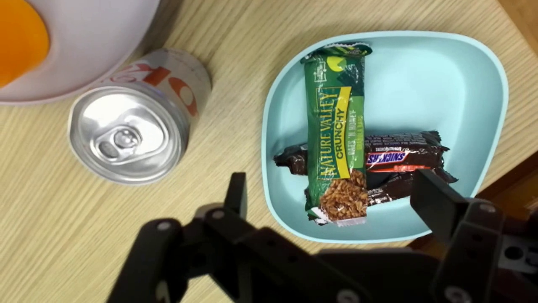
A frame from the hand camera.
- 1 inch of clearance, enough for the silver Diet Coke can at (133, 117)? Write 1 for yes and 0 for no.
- 0
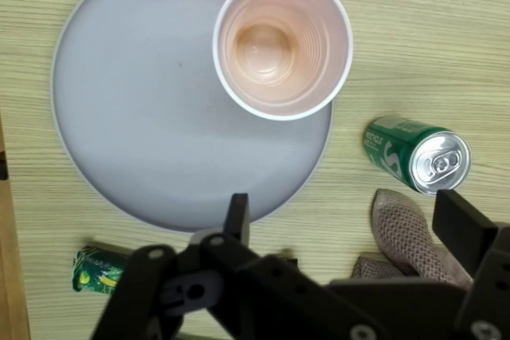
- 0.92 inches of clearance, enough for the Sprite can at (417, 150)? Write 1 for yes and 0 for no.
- 0
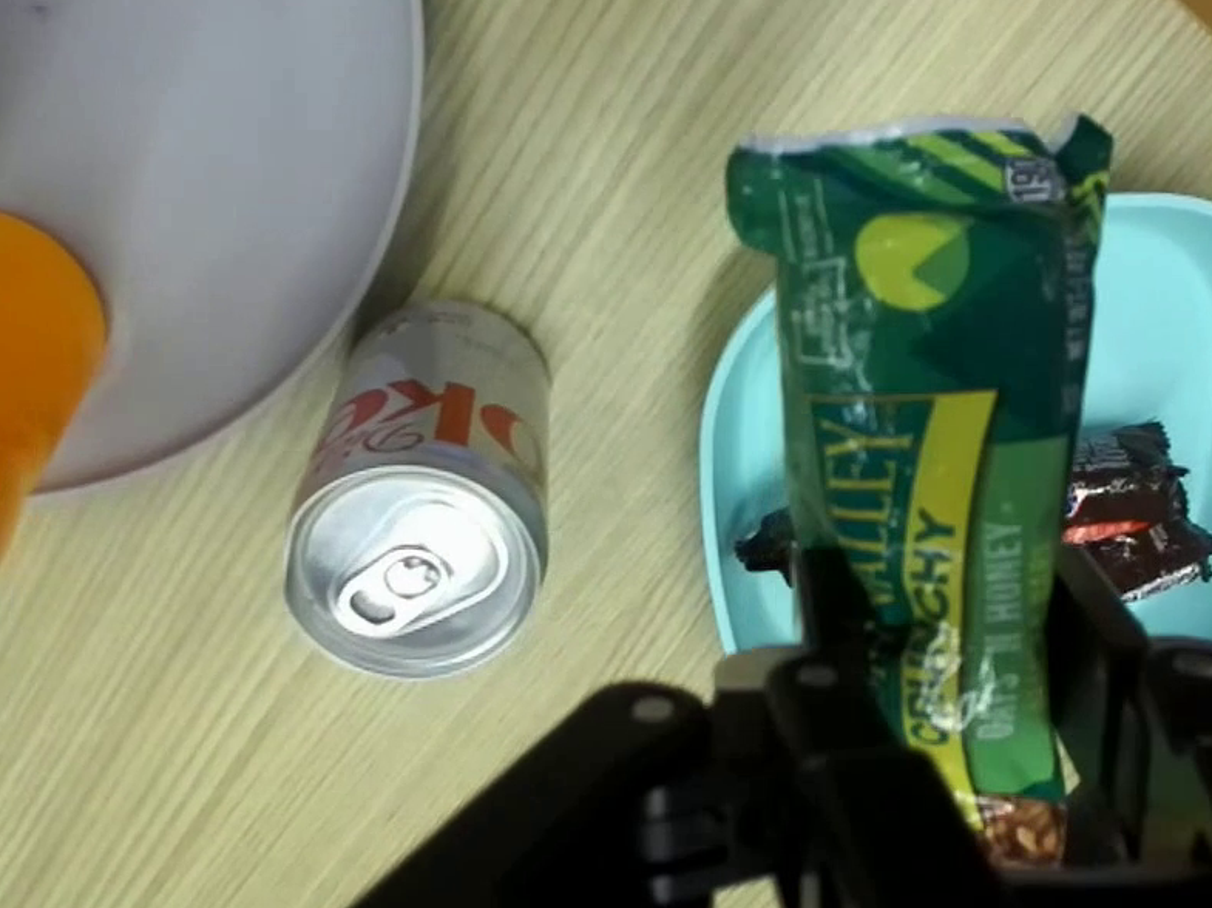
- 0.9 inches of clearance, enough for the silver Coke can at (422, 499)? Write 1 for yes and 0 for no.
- 0
